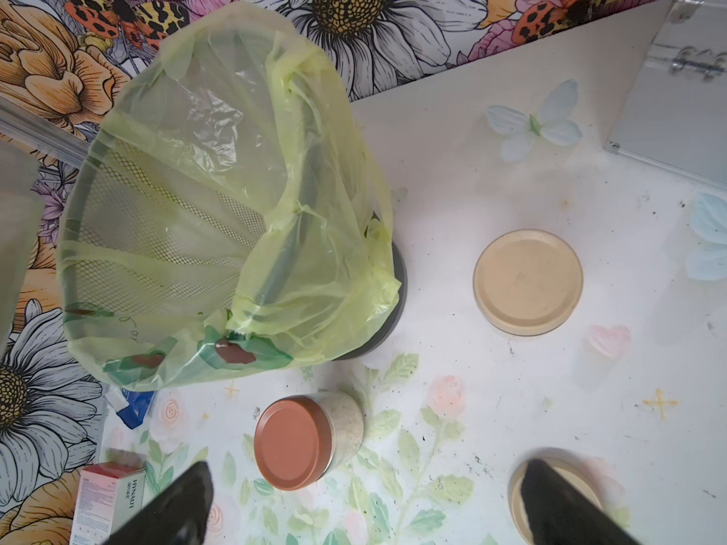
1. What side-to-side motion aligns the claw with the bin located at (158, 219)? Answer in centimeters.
left: 21.3 centimeters
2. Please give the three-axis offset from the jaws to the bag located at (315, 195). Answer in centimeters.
left: 2.9 centimeters; up: 5.7 centimeters; forward: 10.6 centimeters
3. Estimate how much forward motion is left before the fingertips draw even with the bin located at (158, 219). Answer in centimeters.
around 25.0 centimeters
